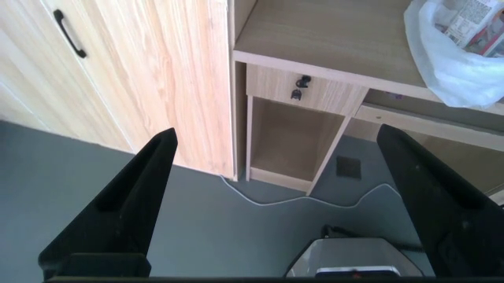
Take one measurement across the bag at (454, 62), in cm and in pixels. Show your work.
True span ≈ 24.1 cm
Opposite edges: (404, 16), (496, 101)
Span in pixels = √((496 - 404)² + (101 - 16)²) = 125 px
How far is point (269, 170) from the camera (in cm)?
88.6
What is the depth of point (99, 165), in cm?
99.8
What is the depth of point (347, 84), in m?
0.502
